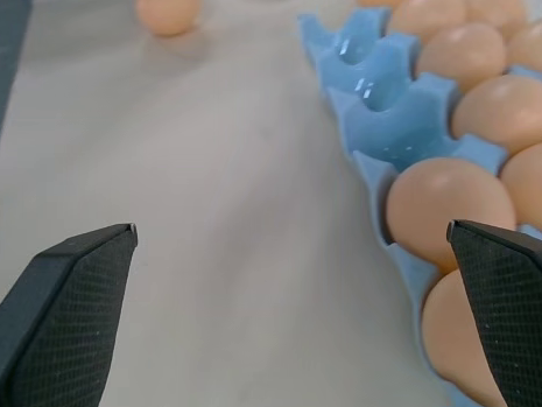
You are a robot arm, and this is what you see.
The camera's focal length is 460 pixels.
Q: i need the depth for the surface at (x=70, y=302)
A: That's 69 millimetres.
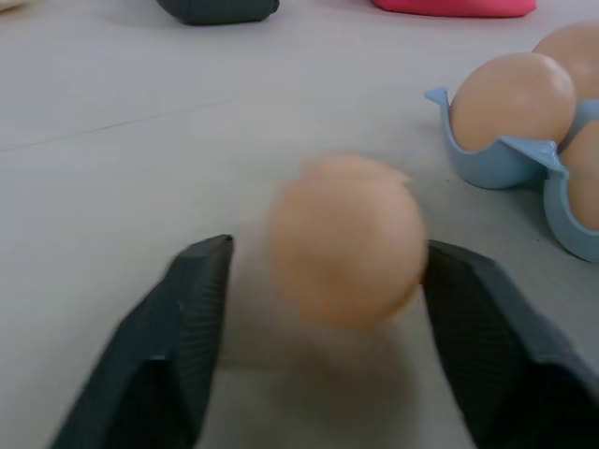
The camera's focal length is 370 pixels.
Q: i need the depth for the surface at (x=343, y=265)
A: That's 82 millimetres.
